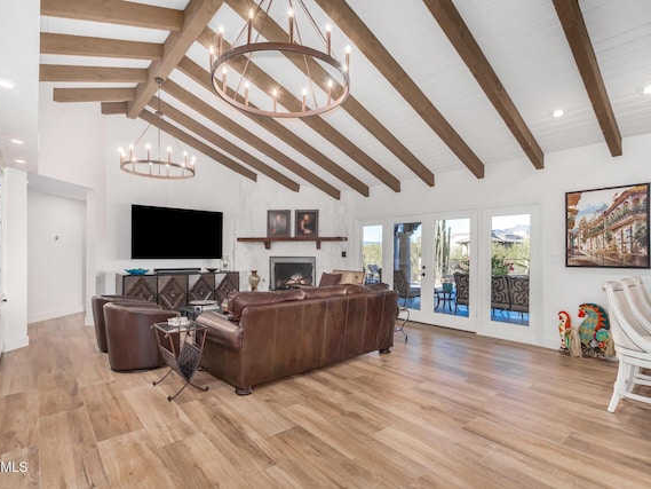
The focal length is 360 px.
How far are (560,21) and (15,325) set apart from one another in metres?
6.71

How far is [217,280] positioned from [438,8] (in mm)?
5778

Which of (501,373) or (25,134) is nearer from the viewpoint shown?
(25,134)

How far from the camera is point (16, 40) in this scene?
184 cm

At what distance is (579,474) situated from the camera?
2148 millimetres

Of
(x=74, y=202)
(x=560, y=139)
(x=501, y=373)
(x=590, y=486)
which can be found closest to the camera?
(x=590, y=486)

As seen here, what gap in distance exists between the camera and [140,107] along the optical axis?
5652 millimetres

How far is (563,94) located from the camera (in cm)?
402

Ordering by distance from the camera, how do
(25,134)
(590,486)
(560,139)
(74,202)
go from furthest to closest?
1. (74,202)
2. (560,139)
3. (25,134)
4. (590,486)

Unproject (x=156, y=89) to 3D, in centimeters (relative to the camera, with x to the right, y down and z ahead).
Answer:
(-240, -218, 498)

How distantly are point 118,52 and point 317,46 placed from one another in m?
2.20

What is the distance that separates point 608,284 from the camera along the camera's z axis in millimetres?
3025

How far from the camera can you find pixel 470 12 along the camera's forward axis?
128 inches

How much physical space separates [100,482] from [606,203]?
5758mm

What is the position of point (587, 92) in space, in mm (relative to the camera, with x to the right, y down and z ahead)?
(2626, -1529, 3708)

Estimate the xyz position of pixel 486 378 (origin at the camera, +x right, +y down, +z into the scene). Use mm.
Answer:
(1638, 1364, 3721)

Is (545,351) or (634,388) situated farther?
(545,351)

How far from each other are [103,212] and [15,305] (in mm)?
2238

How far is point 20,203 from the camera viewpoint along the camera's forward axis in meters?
4.46

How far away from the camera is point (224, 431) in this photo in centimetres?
252

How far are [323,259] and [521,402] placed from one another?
5.26 metres

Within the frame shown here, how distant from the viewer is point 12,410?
2.73 meters

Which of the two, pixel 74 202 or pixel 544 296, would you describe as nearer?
pixel 544 296
